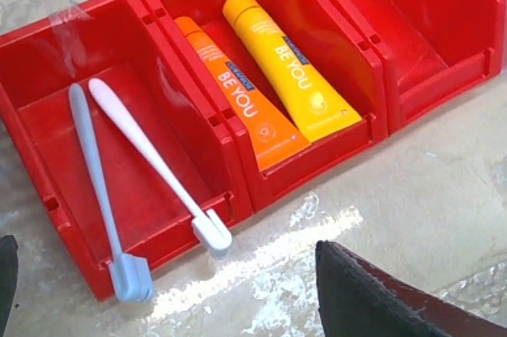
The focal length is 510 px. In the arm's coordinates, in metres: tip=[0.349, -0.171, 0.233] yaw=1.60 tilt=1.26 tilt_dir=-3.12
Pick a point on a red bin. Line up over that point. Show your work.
Red bin: pixel (29, 60)
Spot straight below the gripper: (166, 332)
Offset right in the image ≈ -0.101 m
Offset up in the image ≈ 0.181 m
Image right, in the arm's axes = (cos(yaw), sin(yaw)) = (cos(1.60), sin(1.60)) = (-0.029, 1.000)
Image up, in the arm's axes = (-sin(yaw), cos(yaw)) = (-1.000, -0.029)
Move = offset right · image right + offset up · image up = -0.101 · (-0.029, 1.000) + 0.181 · (-1.000, -0.029) = (-0.178, -0.106) m
Goal = tip + move = (0.349, -0.171) + (-0.178, -0.106) = (0.171, -0.277) m
Distance to move = √((-0.178)² + (-0.106)²) = 0.207 m
Already lined up (within 0.02 m)? 0.207 ≥ 0.02, so no
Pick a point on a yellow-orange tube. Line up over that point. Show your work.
Yellow-orange tube: pixel (292, 69)
Spot straight below the gripper: (166, 332)
Offset right in the image ≈ 0.090 m
Offset up in the image ≈ 0.183 m
Image right, in the arm's axes = (cos(yaw), sin(yaw)) = (cos(1.60), sin(1.60)) = (-0.029, 1.000)
Image up, in the arm's axes = (-sin(yaw), cos(yaw)) = (-1.000, -0.029)
Move = offset right · image right + offset up · image up = 0.090 · (-0.029, 1.000) + 0.183 · (-1.000, -0.029) = (-0.186, 0.085) m
Goal = tip + move = (0.349, -0.171) + (-0.186, 0.085) = (0.163, -0.086) m
Distance to move = √((-0.186)² + 0.085²) = 0.205 m
Already lined up (within 0.02 m)? 0.205 ≥ 0.02, so no
